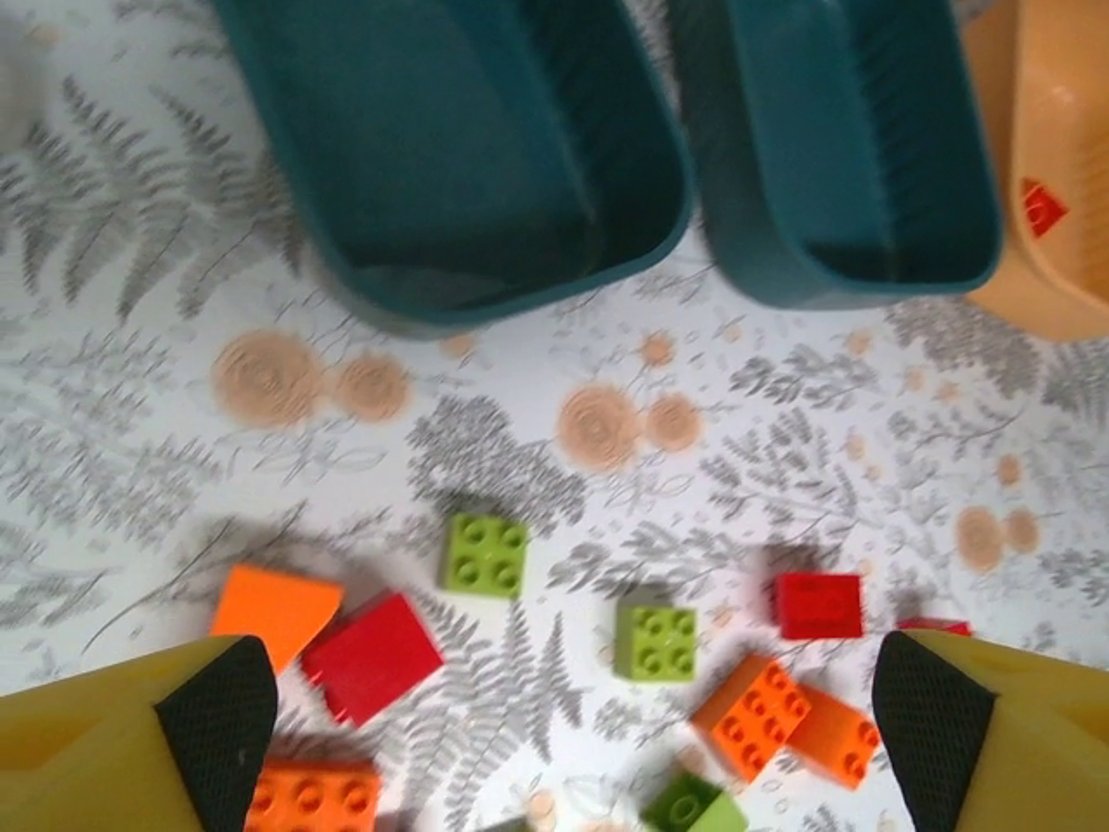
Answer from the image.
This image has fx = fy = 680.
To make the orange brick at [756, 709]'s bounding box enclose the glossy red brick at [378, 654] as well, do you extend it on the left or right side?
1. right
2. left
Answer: 2. left
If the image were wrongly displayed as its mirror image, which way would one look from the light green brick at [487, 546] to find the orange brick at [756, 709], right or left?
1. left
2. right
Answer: 1. left
